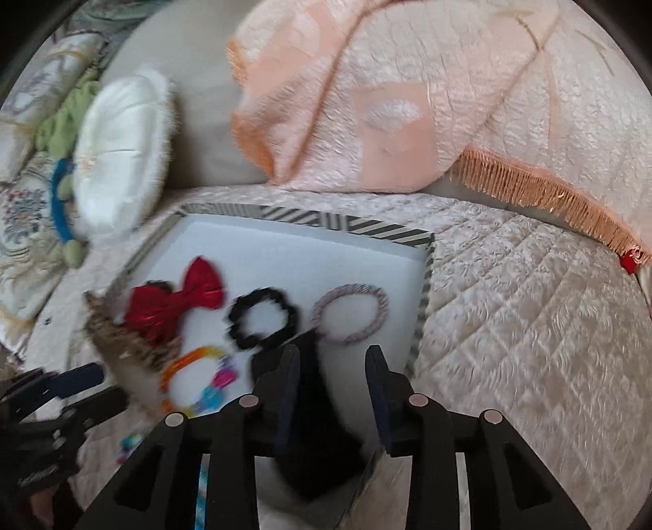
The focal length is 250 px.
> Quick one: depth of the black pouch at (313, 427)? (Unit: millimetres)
129 mm
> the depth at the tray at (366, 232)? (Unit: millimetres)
229 mm
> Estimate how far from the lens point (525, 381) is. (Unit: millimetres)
143 mm
